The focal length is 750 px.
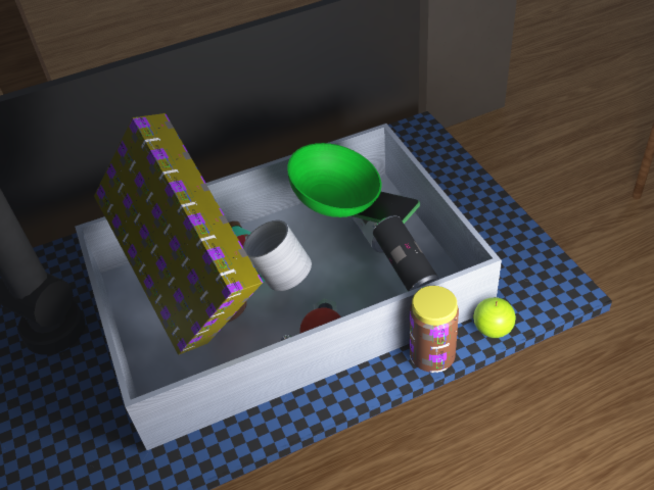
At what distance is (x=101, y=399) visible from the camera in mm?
1187

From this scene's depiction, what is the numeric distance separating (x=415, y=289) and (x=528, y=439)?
0.916 metres

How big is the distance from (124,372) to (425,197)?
0.601 metres

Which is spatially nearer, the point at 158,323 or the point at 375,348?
the point at 375,348

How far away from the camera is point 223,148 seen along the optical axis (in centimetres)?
155.4

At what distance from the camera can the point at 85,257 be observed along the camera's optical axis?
1.241m

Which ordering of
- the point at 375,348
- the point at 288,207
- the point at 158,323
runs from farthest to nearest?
the point at 288,207 > the point at 158,323 > the point at 375,348

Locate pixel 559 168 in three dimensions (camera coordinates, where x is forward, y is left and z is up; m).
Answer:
(2.553, -0.792, 0.259)

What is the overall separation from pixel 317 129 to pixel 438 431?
833 mm

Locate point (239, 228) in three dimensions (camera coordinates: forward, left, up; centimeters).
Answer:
(136.6, 15.9, 3.1)

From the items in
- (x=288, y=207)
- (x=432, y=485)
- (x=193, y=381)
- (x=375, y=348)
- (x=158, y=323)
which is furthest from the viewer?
(x=432, y=485)

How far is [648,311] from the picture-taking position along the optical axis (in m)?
2.110

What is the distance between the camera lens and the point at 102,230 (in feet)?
4.309

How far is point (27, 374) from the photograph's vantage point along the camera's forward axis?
1233 millimetres

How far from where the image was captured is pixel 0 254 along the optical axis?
1.107 m

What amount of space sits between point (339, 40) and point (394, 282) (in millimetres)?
523

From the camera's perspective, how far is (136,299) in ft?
4.345

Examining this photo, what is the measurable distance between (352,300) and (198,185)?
365 mm

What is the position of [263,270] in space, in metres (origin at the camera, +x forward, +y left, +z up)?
(1.219, 0.104, -0.041)

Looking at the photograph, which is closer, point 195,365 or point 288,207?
point 195,365

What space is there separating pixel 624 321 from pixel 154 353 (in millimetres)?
1408

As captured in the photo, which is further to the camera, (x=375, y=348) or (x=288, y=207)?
(x=288, y=207)

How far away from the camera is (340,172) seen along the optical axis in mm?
1369
